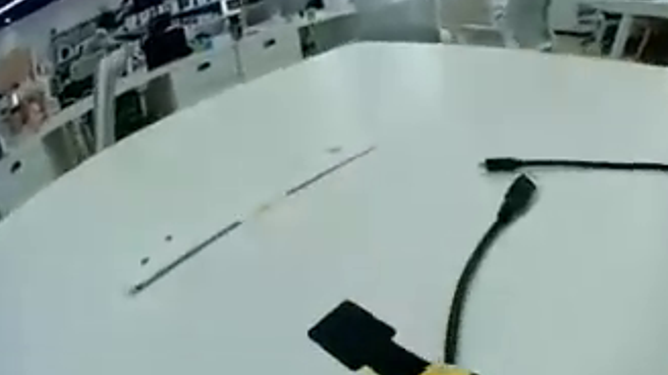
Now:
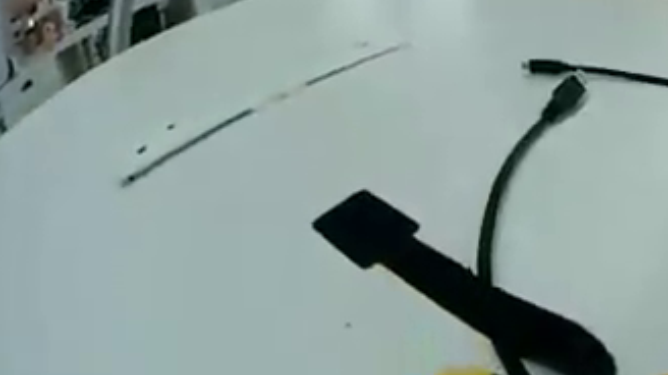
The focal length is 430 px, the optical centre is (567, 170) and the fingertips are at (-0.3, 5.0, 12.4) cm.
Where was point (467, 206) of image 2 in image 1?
[434, 311]
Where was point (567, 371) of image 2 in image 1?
out of view
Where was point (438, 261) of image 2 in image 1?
[413, 362]
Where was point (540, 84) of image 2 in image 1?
[497, 182]
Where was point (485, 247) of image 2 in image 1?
[451, 346]
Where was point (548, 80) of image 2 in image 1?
[504, 178]
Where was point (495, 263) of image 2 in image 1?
[460, 360]
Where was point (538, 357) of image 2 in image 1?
out of view
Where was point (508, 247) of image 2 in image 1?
[470, 345]
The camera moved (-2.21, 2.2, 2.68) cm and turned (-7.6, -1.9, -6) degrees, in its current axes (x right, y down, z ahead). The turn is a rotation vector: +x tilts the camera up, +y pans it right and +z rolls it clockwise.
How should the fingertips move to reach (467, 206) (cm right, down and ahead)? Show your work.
In image 1: (434, 311)
Lens distortion: too large to triangulate
Depth by eye ≈ 19.7 cm
Right of the camera = (x − centre x) × depth / focal length = (467 − 567) × 19.7 / 430 = -4.6 cm
Down from the camera = (y − centre y) × depth / focal length = (206 − 170) × 19.7 / 430 = 1.6 cm
From the fingertips = (right, down, depth) − fingertips = (-4.6, 1.6, 19.7) − (-0.3, 5.0, 12.4) = (-4.3, -3.4, 7.3) cm
Would closing now pinch that exact spot? no
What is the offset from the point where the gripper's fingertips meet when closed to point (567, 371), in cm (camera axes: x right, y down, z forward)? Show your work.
In image 1: out of view, so can't triangulate
Depth by eye ≈ 13.2 cm
Right of the camera ≈ 0.0 cm
Down from the camera ≈ 6.7 cm
From the fingertips = (right, down, depth) − fingertips = (0.0, 6.7, 13.2) − (-0.3, 5.0, 12.4) = (0.3, 1.7, 0.8) cm
Would closing now pinch that exact spot? maybe
